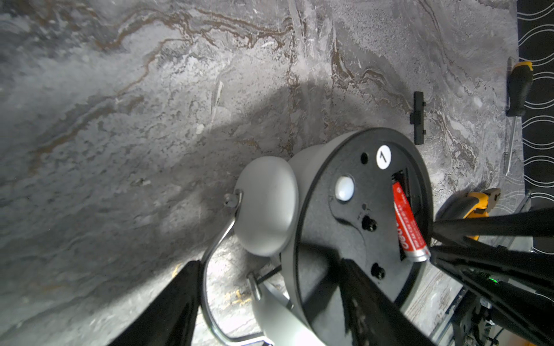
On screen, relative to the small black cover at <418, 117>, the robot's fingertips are lower.
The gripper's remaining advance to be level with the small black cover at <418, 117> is 145 mm.
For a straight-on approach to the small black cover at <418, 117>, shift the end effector 158 mm right and 35 mm up.
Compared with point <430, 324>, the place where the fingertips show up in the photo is higher.
